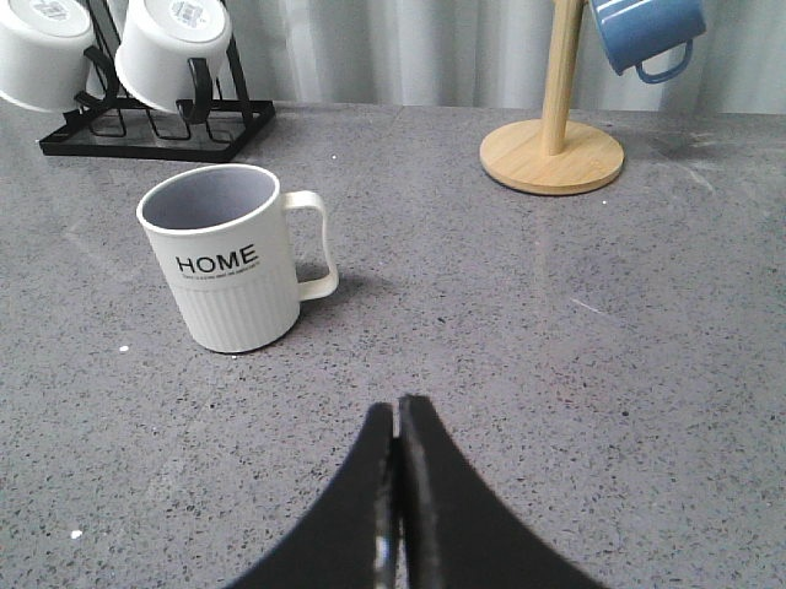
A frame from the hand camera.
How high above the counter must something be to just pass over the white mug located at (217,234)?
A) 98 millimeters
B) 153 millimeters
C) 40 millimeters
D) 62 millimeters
A

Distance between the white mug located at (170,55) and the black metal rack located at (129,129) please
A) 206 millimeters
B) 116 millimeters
A

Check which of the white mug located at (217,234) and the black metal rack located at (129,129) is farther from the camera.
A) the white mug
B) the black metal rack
B

